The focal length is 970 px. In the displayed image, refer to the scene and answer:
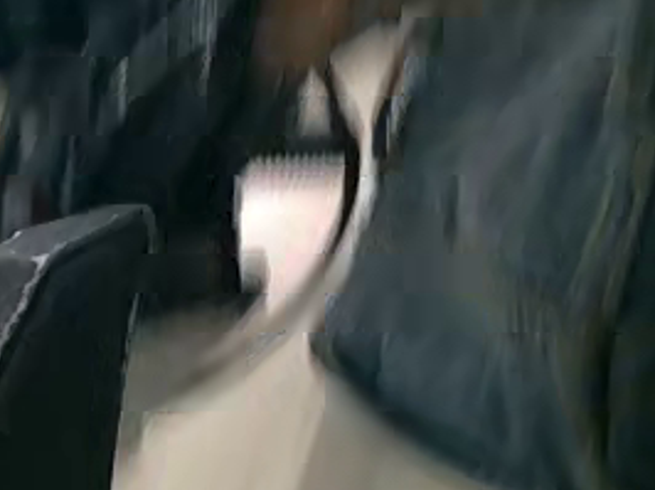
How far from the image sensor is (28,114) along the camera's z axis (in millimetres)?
186

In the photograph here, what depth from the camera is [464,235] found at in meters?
0.248

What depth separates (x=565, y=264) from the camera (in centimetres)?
19.1

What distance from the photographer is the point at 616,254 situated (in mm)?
173

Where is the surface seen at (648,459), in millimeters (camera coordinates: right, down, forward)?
(54, 36, 163)

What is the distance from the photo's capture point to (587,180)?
0.187 meters

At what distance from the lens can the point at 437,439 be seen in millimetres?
248

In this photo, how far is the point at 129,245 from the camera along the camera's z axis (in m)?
0.099

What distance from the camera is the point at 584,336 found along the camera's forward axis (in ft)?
0.590

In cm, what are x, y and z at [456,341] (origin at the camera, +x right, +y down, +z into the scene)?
(3.2, 2.3, 23.8)

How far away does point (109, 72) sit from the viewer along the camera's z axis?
0.181 meters
